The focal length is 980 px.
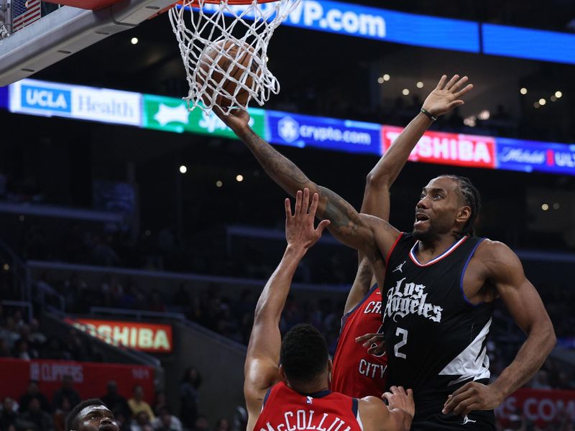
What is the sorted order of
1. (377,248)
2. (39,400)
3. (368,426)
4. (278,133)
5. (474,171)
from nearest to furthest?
(368,426), (377,248), (39,400), (278,133), (474,171)

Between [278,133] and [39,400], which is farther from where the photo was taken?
[278,133]

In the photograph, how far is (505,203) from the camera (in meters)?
29.3

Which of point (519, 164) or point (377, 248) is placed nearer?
point (377, 248)

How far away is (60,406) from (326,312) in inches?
366

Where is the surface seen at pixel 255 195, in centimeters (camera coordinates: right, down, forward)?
(-91, -56, 2775)

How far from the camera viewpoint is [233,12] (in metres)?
4.41

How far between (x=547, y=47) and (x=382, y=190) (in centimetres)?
2147

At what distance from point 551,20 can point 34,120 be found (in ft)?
49.8

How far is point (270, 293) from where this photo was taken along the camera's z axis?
11.6ft

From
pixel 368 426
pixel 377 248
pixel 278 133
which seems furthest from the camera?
pixel 278 133

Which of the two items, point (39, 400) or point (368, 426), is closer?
point (368, 426)

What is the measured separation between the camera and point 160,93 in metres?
20.4

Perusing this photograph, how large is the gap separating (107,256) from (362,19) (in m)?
8.17

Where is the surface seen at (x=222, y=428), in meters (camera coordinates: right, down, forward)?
(-0.84, 2.74, 12.62)

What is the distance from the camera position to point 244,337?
18141 millimetres

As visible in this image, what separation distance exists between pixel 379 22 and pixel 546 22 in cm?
796

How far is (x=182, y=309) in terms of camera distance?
19641 mm

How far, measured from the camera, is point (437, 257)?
3.81m

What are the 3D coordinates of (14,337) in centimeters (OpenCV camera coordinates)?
(-390, 174, 1398)

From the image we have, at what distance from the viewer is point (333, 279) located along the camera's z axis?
76.9 feet

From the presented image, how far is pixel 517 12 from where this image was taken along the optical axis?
28.9m

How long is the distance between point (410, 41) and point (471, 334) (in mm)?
20446
